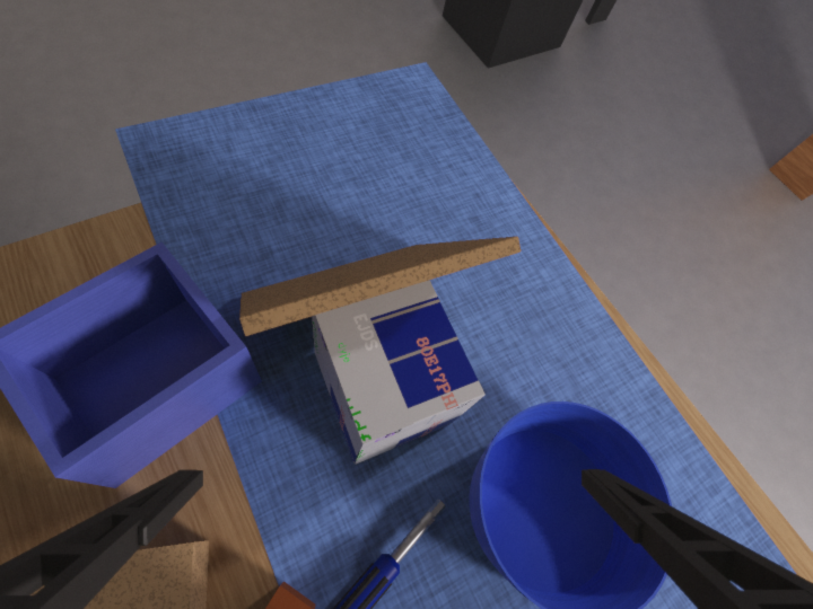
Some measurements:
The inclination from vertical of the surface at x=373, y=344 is 90°.
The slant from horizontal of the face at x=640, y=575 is 81°.
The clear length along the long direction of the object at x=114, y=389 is 0.09 meters.
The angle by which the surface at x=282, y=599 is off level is 0°.
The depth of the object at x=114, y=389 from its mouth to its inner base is 0.06 meters.
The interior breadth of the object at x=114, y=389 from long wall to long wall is 0.07 meters.
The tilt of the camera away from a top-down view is 27°.
